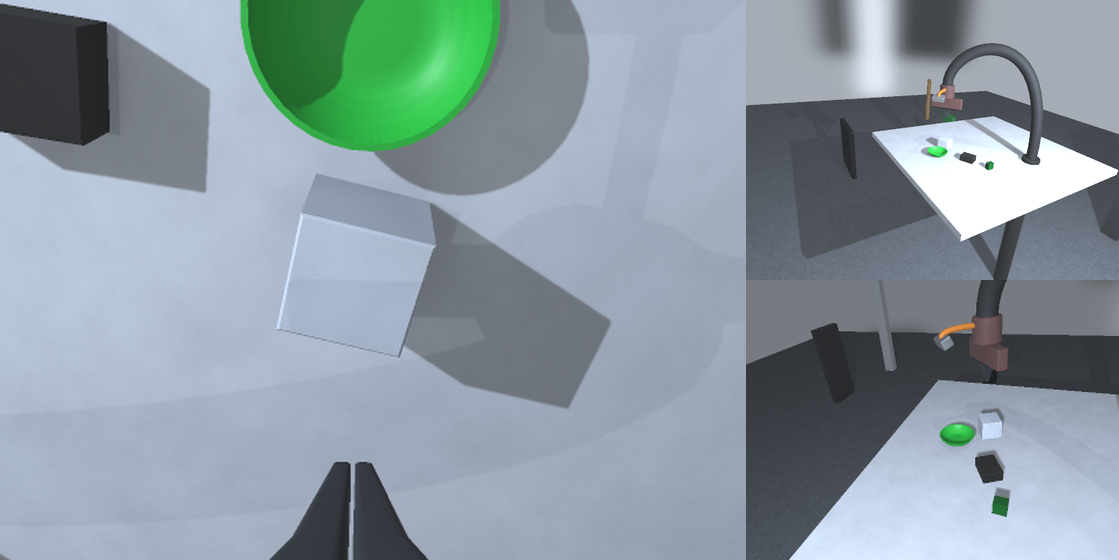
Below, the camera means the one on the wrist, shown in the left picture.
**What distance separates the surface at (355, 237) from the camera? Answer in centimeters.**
24.6 cm.

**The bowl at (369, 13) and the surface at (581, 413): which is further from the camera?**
The surface at (581, 413).

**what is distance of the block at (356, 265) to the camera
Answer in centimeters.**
25.2 cm.

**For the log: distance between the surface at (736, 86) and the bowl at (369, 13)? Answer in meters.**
0.165 m.

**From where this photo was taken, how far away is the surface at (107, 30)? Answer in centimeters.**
26.7 cm.

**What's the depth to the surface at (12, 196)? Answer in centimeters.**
30.3 cm.

